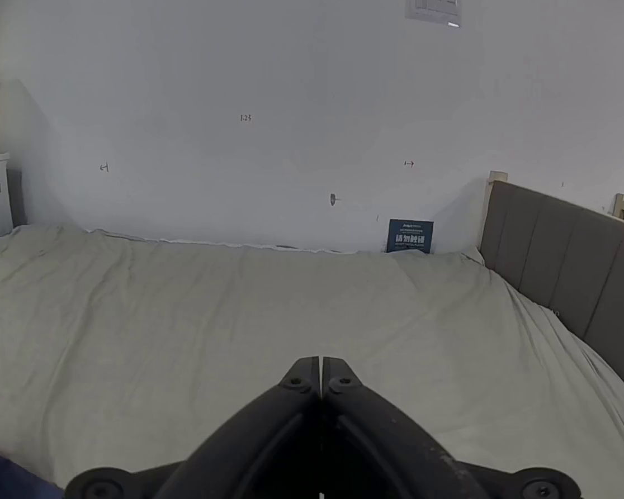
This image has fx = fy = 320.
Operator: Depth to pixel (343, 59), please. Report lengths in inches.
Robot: About 38.4 inches.
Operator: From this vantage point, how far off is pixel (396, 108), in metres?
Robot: About 1.028 metres.
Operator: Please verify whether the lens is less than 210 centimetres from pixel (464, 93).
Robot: Yes.
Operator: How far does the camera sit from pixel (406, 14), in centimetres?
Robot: About 90.1 centimetres.
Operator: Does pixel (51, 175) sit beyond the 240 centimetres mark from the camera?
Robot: No.
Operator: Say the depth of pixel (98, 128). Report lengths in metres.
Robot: About 1.075 metres.
